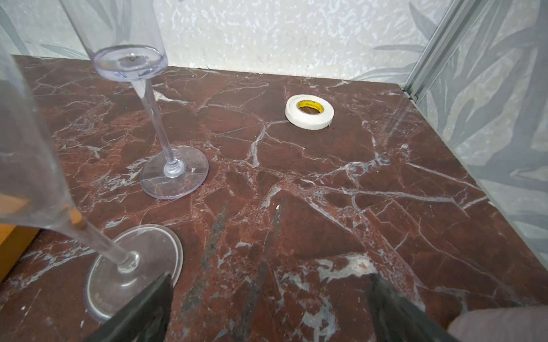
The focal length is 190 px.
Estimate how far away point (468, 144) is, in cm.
32.3
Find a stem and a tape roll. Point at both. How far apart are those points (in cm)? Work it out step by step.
Stem: pixel (174, 168), depth ≈ 21.2 cm
Tape roll: pixel (309, 121), depth ≈ 27.4 cm
Offset across the image ≈ 17.4 cm
Depth offset = 27.4 − 21.2 = 6.2 cm
Total distance = √(offset across the image² + depth offset²) = √(17.4² + 6.2²) = 18.5 cm
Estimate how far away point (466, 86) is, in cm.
33.0
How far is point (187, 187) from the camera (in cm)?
20.2
